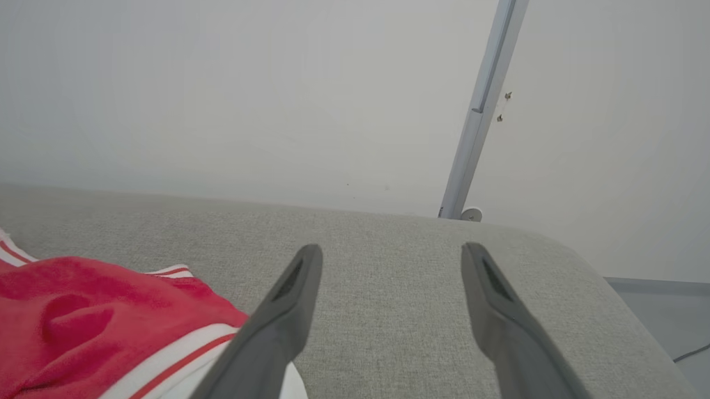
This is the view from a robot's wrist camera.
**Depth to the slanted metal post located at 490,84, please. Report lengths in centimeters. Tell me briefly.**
Somewhere near 51 centimeters.

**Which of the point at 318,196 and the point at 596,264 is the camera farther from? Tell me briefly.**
the point at 596,264

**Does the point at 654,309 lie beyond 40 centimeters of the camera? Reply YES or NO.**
YES

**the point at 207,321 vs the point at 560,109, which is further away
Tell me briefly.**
The point at 560,109, it's more distant.

